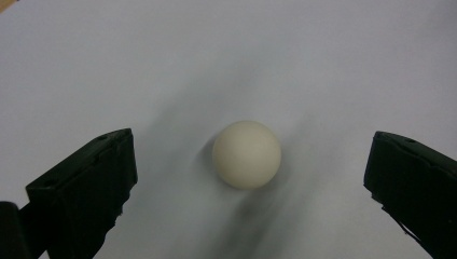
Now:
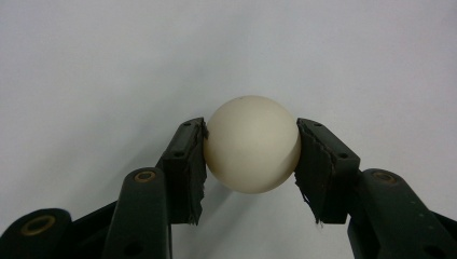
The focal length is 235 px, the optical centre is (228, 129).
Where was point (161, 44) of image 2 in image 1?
[157, 82]
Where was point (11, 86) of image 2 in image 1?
[29, 132]
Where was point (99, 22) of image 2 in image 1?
[103, 68]
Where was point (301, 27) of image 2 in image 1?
[284, 53]
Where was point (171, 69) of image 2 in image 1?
[167, 103]
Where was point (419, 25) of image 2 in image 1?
[398, 39]
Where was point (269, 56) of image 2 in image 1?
[256, 82]
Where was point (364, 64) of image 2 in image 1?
[348, 80]
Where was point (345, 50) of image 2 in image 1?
[328, 69]
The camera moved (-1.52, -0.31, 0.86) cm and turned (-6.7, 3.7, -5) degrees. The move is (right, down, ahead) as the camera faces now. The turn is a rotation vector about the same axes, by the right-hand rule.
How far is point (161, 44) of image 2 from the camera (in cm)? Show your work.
Same point in image 1: (157, 82)
Lens distortion: small
Corrected for the turn = (157, 82) rotated by (6.7, -3.7, 5) degrees = (143, 44)
Shift in x = 143 - 161 = -18 px
Pixels from centre = 143 - 228 = -85 px
Depth = (focal length * move right - pixels from centre * move ahead) / shift = (235 * (-1.52) - (-85) * 0.86) / (-18) = (-357.2 - (-73.1)) / (-18) = -284.1 / (-18) = 15.8 cm
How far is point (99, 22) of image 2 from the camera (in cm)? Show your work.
Same point in image 1: (103, 68)
Lens distortion: small
Corrected for the turn = (103, 68) rotated by (6.7, -3.7, 5) degrees = (85, 22)
Shift in x = 85 - 99 = -14 px
Pixels from centre = 85 - 228 = -143 px
Depth = (focal length * move right - pixels from centre * move ahead) / shift = (235 * (-1.52) - (-143) * 0.86) / (-14) = (-357.2 - (-122.98)) / (-14) = -234.22 / (-14) = 16.7 cm
